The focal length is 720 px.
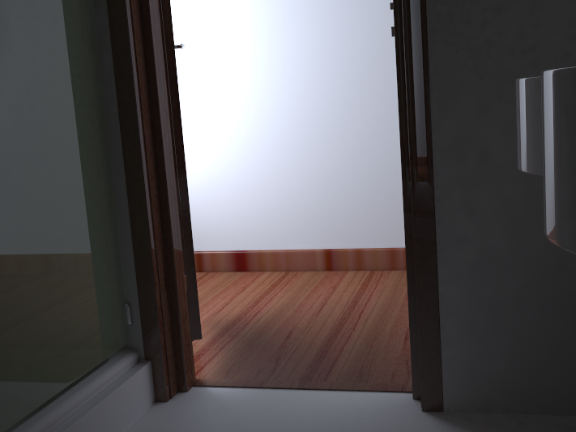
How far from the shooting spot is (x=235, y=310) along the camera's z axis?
3027 mm

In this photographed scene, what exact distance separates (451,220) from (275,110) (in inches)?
72.9

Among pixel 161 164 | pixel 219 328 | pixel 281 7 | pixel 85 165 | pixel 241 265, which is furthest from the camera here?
pixel 241 265

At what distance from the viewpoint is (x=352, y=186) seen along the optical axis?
11.5ft

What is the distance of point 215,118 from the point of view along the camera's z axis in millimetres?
3635

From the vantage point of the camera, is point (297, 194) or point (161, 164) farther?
point (297, 194)

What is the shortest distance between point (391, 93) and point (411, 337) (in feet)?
5.48

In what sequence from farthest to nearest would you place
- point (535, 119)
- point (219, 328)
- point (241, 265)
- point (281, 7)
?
point (241, 265), point (281, 7), point (219, 328), point (535, 119)

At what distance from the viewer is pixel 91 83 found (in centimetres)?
198

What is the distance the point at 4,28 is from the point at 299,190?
2.09 m

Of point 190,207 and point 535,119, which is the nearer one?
point 535,119

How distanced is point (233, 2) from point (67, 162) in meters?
1.91

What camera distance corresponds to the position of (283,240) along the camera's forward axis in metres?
3.65

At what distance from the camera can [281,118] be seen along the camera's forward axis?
11.6ft

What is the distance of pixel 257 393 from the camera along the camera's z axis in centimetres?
216

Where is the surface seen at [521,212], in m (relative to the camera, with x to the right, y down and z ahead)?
(0.59, -0.01, 1.79)

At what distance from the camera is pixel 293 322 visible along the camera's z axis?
280 centimetres

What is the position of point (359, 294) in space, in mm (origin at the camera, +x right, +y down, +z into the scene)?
(311, 342, 3124)

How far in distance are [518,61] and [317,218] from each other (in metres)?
1.94

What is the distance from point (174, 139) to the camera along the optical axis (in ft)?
7.15

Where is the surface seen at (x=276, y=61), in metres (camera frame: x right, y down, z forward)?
(-0.05, -0.76, 3.50)

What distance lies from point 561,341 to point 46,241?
1.31 meters

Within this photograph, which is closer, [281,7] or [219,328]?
[219,328]
